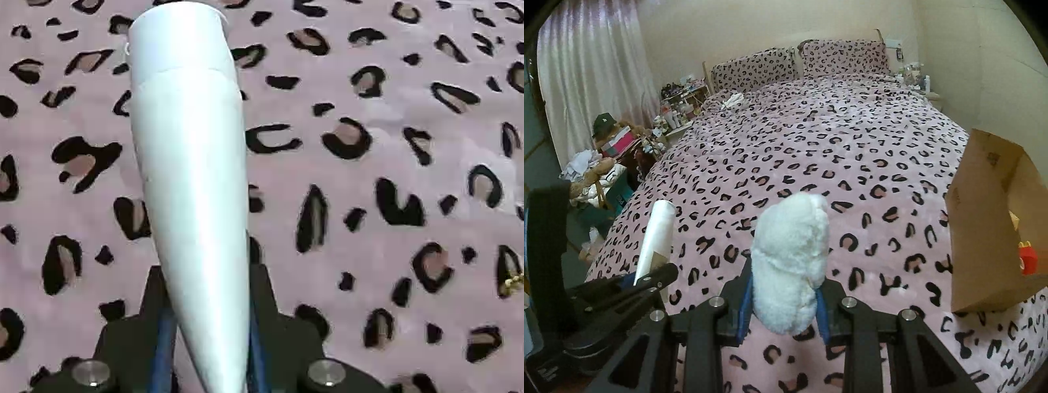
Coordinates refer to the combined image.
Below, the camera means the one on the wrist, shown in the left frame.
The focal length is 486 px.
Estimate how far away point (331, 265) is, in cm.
28.3
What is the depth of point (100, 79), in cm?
36.6
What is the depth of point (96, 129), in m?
0.338
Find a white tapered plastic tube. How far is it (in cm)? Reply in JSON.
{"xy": [194, 195], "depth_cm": 9.9}
